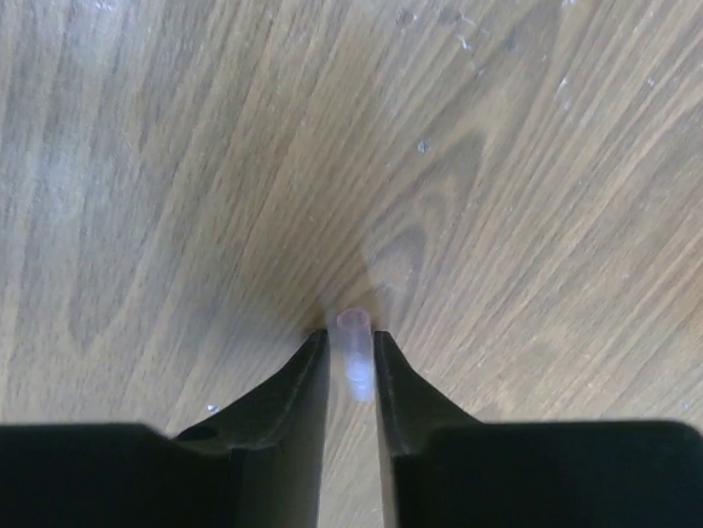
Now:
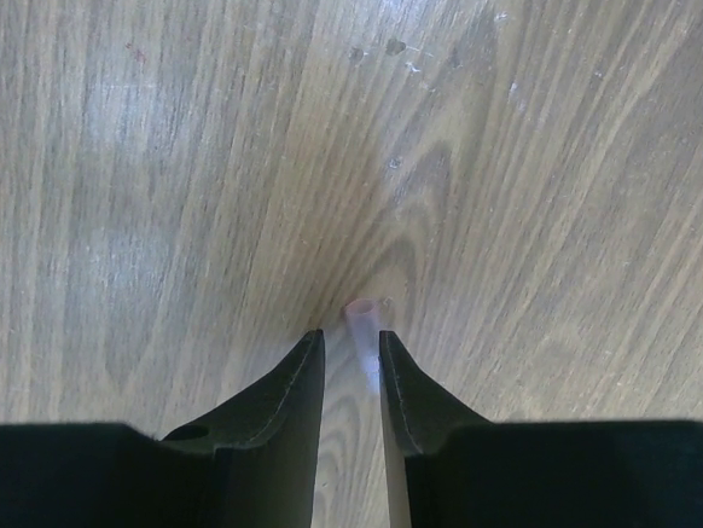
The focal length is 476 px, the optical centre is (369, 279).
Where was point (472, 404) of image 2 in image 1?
[451, 393]
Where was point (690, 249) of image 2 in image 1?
[686, 269]
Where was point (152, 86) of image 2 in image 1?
[157, 13]
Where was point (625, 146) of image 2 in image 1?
[655, 161]
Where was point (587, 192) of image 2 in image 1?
[608, 203]
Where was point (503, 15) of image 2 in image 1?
[572, 0]
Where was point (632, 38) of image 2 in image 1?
[694, 48]
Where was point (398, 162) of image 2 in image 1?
[426, 146]
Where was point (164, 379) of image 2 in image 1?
[135, 346]
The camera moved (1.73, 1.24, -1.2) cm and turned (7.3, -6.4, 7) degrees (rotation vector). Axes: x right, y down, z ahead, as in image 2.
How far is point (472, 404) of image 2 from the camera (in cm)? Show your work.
Match in image 1: (451, 393)
Lens distortion: small
Without the rotation = (451, 393) rotated by (-7.3, 6.4, -7) degrees = (530, 449)
Disparity in x = 530 − 472 = 58 px
Pixels from centre = 530 − 369 = 161 px
Depth = (focal length × move right − pixels from centre × move ahead) ÷ disparity = (476 × 1.73 − 161 × (-1.2)) ÷ 58 = (823.48 − (-193.2)) ÷ 58 = 1016.68 ÷ 58 = 17.5 cm
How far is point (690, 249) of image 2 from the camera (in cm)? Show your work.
Match in image 1: (686, 269)
Lens distortion: small
Without the rotation = (686, 269) rotated by (-7.3, 6.4, -7) degrees = (769, 286)
Disparity in x = 769 − 690 = 79 px
Pixels from centre = 769 − 369 = 400 px
Depth = (focal length × move right − pixels from centre × move ahead) ÷ disparity = (476 × 1.73 − 400 × (-1.2)) ÷ 79 = (823.48 − (-480)) ÷ 79 = 1303.48 ÷ 79 = 16.5 cm
